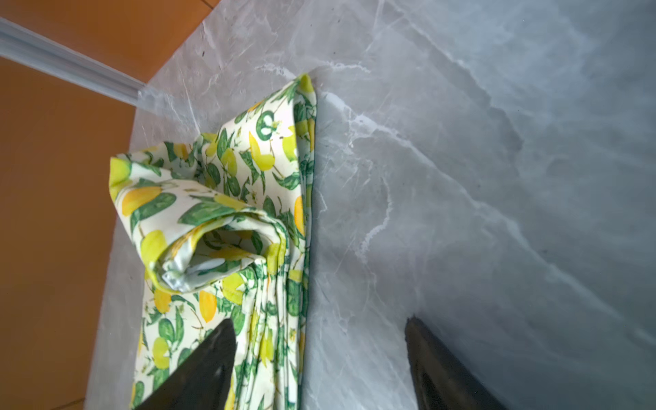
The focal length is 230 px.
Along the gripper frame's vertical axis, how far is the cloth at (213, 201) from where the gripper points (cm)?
3.4 up
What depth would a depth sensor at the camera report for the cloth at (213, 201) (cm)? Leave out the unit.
12.0
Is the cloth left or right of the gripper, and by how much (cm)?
5.7 left
